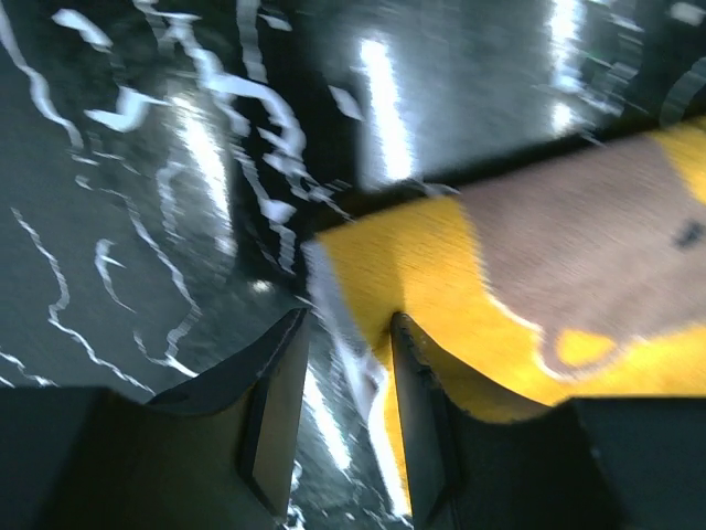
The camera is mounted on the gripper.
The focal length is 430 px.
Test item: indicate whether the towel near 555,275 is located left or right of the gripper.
Confirmed: right.
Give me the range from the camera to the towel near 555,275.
About 5.6 inches.
